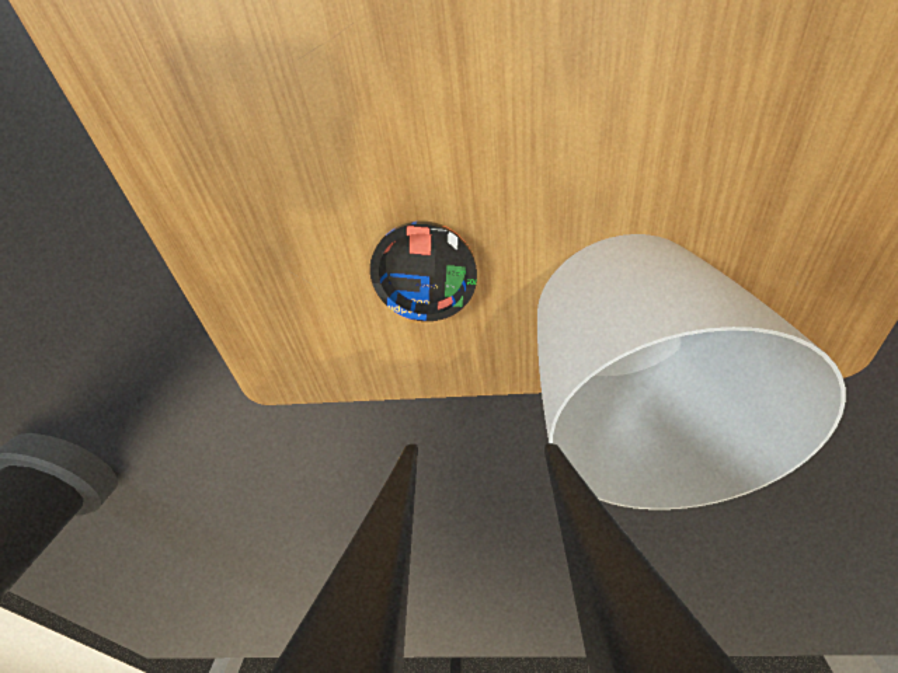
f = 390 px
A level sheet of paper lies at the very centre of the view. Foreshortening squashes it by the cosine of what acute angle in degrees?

36 deg

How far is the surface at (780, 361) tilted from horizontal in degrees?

88 deg

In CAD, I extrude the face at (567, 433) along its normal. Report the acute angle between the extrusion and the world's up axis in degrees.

88 deg

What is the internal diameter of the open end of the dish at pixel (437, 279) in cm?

4.6 cm

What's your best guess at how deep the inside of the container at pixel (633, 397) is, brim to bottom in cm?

8.2 cm

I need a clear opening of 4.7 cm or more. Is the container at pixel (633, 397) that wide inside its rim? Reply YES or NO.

YES

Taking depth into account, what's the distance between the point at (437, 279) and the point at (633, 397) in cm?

12.9 cm

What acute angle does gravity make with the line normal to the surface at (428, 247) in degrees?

0 deg

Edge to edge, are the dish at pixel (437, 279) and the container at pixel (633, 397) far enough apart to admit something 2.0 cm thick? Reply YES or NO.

YES

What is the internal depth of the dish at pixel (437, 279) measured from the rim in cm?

0.9 cm

